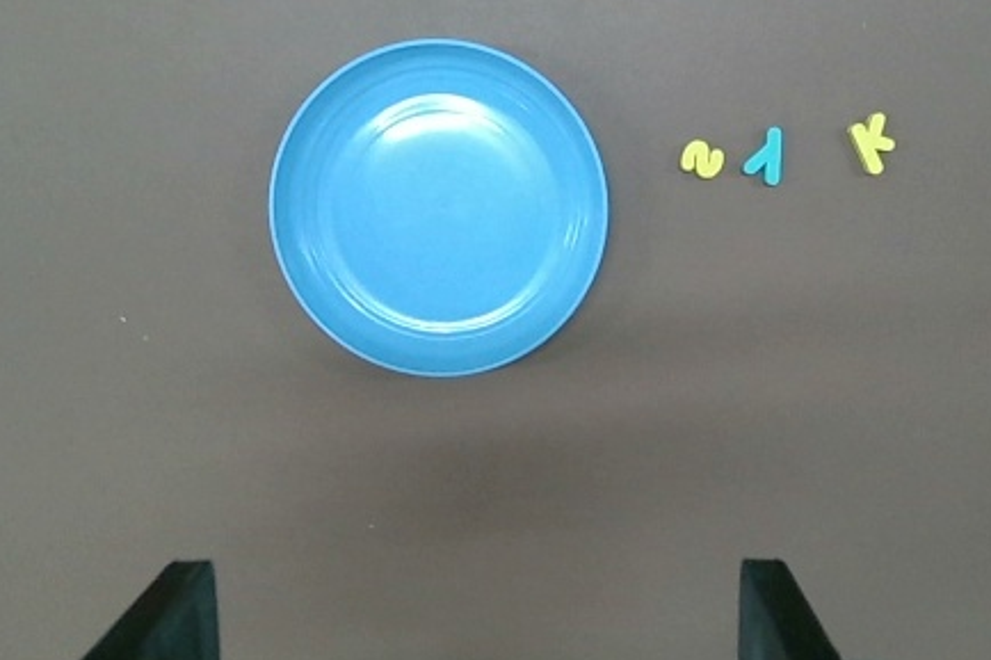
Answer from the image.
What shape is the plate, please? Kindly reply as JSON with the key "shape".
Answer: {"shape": "round"}
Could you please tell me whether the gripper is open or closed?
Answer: It is open.
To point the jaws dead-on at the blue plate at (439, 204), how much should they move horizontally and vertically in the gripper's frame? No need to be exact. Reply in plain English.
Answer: Go 49 millimetres to the left and 54 millimetres up.
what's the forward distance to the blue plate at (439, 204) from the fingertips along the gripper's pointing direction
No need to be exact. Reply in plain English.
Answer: The blue plate at (439, 204): 375 millimetres.
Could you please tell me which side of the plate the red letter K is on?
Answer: The letter K is actually yellow, and it is to the right of the plate.
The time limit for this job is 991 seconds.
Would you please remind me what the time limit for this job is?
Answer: 991 seconds
